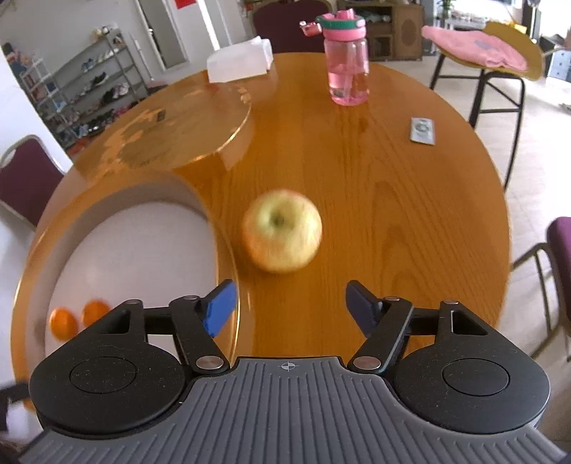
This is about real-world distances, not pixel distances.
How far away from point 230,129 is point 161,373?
391 mm

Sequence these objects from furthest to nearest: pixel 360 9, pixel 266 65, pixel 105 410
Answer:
pixel 360 9 → pixel 266 65 → pixel 105 410

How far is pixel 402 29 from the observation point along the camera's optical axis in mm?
1866

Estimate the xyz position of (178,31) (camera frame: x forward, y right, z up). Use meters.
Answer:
(2.047, -1.186, 2.039)

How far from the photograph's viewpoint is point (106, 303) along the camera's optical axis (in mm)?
250

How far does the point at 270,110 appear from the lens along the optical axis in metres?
0.485

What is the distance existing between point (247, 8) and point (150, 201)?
5.129 m

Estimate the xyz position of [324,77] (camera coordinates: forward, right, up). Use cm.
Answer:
(54.0, 7.4, 34.1)

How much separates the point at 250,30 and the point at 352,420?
15.292ft

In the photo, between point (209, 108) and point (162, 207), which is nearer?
point (162, 207)

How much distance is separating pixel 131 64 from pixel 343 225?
10.453 feet

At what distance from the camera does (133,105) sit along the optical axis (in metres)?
2.471

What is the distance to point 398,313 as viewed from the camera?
83mm

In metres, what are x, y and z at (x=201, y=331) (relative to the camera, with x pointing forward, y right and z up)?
(0.073, -0.027, -0.032)

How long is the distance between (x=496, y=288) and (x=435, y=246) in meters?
0.091

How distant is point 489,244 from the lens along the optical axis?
0.841ft

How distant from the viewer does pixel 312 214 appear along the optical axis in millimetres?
251

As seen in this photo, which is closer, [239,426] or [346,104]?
[239,426]

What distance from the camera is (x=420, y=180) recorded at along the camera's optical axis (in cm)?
32.8

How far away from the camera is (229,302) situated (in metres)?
0.115

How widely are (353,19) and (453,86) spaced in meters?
2.206

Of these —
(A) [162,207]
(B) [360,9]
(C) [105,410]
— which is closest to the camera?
(C) [105,410]

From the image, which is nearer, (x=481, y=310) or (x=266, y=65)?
(x=481, y=310)
